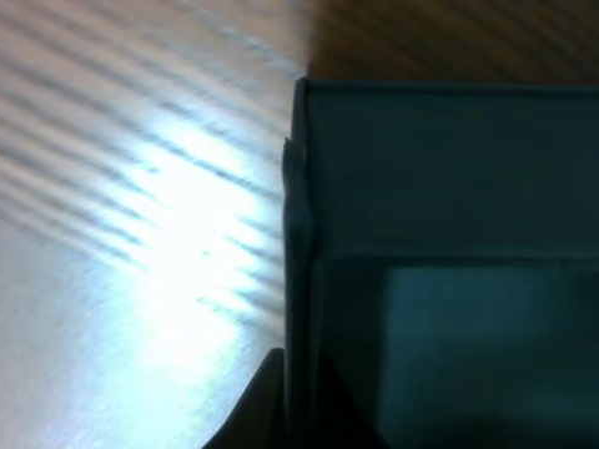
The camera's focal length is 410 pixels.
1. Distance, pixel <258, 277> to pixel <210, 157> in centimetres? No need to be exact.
5
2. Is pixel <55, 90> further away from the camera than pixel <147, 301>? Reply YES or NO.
NO
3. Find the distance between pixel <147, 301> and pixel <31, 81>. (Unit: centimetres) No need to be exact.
8
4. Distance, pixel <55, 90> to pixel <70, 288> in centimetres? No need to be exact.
7
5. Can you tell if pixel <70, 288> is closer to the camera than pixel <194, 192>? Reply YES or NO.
NO
